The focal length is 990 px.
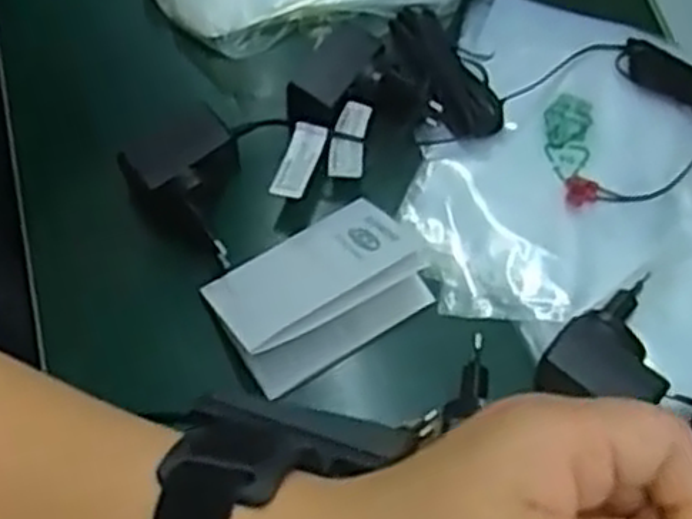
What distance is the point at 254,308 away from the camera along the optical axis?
0.51 metres

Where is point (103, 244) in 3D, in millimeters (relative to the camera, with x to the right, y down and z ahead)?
(-170, -11, 701)

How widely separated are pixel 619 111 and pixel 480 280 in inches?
5.30

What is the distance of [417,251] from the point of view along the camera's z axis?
507 mm

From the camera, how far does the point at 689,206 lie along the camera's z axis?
21.68 inches

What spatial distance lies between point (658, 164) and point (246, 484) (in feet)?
1.23

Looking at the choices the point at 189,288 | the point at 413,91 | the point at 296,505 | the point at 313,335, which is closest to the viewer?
the point at 296,505

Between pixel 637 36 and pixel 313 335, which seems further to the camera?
pixel 637 36

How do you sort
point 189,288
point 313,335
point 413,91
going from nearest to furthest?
point 313,335
point 413,91
point 189,288

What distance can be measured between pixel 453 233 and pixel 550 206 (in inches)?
2.26

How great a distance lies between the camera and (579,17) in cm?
60.4

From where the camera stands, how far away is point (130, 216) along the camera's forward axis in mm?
686

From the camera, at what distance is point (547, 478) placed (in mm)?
240

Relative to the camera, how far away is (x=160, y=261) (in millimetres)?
699

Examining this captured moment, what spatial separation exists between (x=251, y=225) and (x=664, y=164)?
23.5cm

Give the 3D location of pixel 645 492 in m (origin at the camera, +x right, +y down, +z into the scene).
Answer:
(0.079, 0.061, 0.258)

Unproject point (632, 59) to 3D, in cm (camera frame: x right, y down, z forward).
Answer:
(17.0, -11.9, 57.9)

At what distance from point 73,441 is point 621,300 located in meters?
0.31

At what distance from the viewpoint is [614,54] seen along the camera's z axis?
587mm

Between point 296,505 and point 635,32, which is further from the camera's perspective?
point 635,32

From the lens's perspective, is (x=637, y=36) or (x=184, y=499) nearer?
(x=184, y=499)

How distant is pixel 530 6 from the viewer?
0.61 metres

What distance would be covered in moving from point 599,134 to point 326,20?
0.18 m
